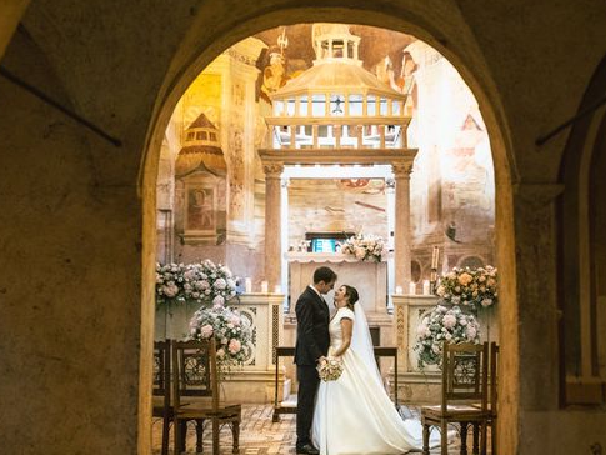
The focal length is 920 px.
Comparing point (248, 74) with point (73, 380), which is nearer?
point (73, 380)

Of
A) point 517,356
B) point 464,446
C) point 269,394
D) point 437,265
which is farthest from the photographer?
point 437,265

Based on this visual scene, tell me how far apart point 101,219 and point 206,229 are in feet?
43.5

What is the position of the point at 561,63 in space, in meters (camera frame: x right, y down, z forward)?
(1.50, -0.95, 5.33)

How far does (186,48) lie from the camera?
578 cm

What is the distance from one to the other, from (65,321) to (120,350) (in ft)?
1.21

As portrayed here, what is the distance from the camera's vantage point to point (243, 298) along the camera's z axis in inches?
535

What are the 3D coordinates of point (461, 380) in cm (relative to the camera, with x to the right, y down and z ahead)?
(160, 154, 922)

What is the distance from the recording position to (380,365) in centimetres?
1413

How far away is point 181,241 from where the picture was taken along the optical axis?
18.7m

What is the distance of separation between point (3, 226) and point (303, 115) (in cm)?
1188

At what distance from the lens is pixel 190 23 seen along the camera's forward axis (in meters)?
5.44

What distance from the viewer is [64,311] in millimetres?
5464

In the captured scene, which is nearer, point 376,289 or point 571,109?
point 571,109

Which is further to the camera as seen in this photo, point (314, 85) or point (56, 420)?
point (314, 85)

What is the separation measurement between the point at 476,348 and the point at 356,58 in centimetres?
1144

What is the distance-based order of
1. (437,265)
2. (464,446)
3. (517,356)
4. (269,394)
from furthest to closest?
1. (437,265)
2. (269,394)
3. (464,446)
4. (517,356)

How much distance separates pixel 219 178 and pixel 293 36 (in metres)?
4.77

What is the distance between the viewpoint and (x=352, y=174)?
54.6ft

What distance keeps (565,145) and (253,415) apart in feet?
25.3

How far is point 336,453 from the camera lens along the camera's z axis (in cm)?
911

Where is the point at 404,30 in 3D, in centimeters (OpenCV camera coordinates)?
(72, -141, 659)

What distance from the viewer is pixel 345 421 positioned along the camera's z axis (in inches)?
368
